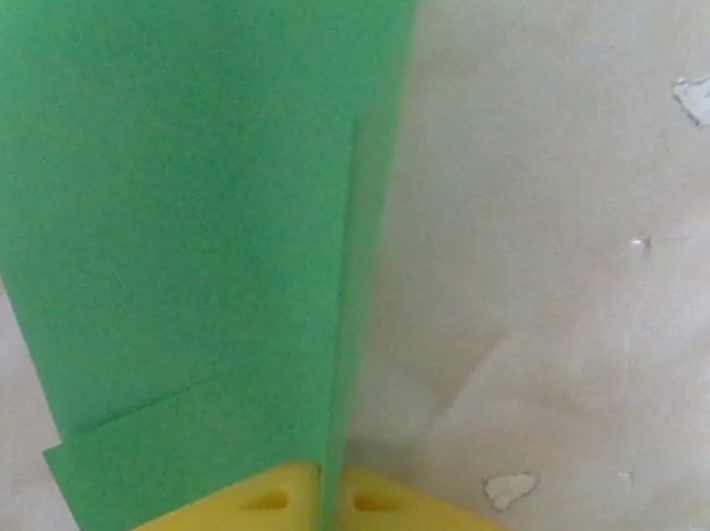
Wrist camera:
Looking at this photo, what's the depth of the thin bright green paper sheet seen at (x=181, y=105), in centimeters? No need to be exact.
It's roughly 10 centimeters from the lens.

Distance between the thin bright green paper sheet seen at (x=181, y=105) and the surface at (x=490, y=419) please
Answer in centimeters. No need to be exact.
I get 6 centimeters.

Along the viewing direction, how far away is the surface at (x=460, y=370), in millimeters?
Close to 98 millimeters.

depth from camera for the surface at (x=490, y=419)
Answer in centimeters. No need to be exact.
About 10 centimeters.

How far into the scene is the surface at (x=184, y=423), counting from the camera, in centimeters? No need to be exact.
Its depth is about 10 centimeters.

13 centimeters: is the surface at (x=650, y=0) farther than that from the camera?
no

